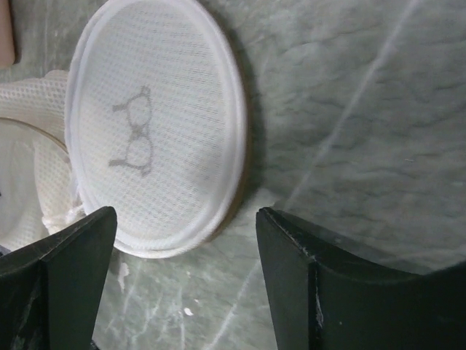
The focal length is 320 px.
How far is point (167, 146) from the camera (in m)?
0.182
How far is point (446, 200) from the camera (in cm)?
10.0
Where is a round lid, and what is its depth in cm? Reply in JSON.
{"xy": [155, 131], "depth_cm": 18.7}
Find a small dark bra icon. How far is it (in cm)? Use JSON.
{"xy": [137, 119], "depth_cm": 19.6}
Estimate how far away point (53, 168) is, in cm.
25.8
